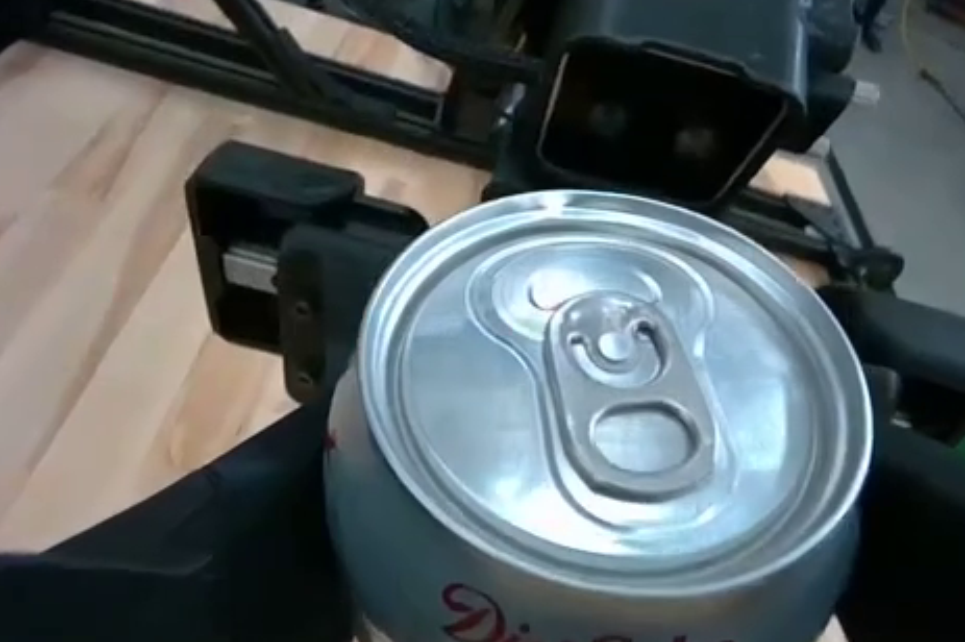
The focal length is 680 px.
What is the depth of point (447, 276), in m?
0.08
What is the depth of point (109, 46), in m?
0.55
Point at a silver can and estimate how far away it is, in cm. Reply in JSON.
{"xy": [601, 417], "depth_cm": 6.9}
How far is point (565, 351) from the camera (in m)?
0.07
